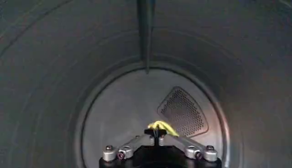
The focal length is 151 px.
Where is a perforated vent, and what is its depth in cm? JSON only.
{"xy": [182, 112], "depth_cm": 68.0}
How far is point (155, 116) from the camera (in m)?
0.690
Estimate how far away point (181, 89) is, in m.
0.678
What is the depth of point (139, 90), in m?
0.685
